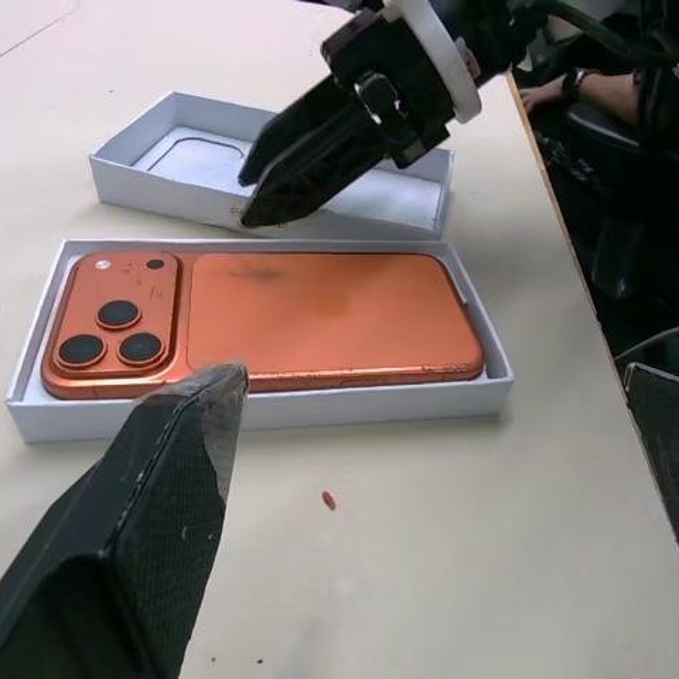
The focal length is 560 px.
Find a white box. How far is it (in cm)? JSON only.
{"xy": [44, 418], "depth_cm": 18.4}
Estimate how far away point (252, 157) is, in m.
0.280
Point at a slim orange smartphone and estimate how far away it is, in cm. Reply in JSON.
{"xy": [311, 318], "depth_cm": 22.2}
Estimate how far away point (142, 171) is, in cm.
27.8
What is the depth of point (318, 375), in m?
0.203
